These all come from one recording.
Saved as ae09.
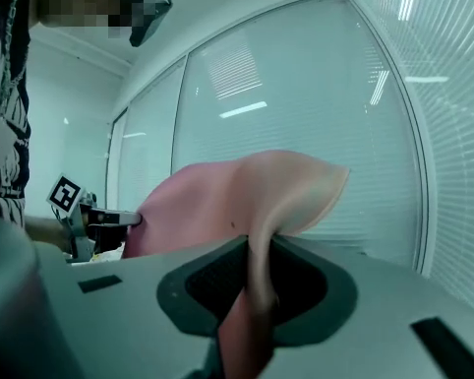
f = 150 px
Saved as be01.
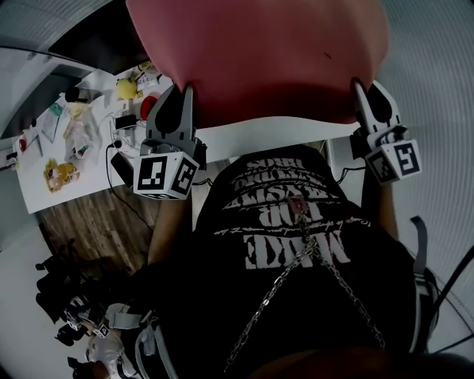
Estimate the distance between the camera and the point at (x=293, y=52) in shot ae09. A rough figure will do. Roughly 49 centimeters
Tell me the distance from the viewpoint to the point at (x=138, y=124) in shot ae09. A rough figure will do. Roughly 128 centimeters
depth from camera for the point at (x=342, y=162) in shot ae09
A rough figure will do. Roughly 43 centimeters
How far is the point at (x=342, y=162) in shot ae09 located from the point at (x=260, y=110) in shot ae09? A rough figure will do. Roughly 41 centimeters
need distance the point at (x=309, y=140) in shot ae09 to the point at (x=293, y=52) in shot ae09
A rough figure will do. Roughly 47 centimeters
